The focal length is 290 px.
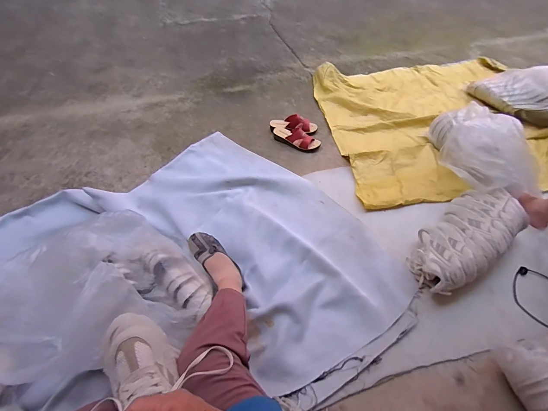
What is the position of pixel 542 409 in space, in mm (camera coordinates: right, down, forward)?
(635, 484, 692)

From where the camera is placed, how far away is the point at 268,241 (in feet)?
3.327

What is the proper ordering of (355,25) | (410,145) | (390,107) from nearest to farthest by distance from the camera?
(410,145)
(390,107)
(355,25)

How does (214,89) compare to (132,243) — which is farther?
(214,89)

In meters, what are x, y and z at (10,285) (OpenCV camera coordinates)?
(-0.705, 0.215, 0.783)

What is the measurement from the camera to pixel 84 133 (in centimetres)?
144.3

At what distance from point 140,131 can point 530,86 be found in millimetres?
1968

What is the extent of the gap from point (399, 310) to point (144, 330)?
722 millimetres

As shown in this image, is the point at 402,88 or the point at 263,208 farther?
the point at 402,88

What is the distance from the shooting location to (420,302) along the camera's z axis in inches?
36.04

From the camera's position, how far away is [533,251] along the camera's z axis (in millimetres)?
993

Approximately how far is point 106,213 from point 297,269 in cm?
60.7

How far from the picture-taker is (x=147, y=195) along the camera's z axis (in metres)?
1.138

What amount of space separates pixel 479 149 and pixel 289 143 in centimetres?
77.8

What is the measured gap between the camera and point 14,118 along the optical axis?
1.493m

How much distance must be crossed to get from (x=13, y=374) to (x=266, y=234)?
0.747 meters

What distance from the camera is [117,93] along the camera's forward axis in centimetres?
170.9

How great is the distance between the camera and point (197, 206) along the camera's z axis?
3.627ft

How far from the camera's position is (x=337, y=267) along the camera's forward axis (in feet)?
3.171

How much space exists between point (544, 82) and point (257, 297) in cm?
173.5

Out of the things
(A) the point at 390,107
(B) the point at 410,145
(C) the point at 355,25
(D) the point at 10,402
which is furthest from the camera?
(C) the point at 355,25

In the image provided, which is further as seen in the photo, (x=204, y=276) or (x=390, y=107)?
(x=390, y=107)

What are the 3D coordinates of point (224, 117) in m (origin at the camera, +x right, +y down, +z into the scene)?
(-0.267, -0.478, 1.590)
